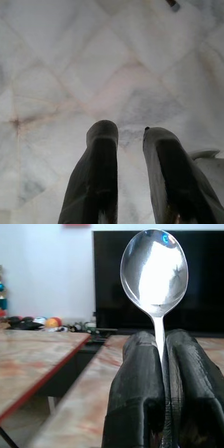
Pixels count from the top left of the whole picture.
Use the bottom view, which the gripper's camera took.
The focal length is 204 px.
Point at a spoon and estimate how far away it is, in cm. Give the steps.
Position in the image: (154, 271)
Edge pixels: (136, 305), (187, 279)
Size in the image = √((187 − 136)² + (305 − 279)²) = 57 px
True size ≈ 3.4 cm
Distance from the camera = focal length × true size ÷ size in the image = 204 × 3.4 ÷ 57 = 12.2 cm
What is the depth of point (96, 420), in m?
0.374
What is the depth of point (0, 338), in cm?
87.9
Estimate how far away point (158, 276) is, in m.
0.118
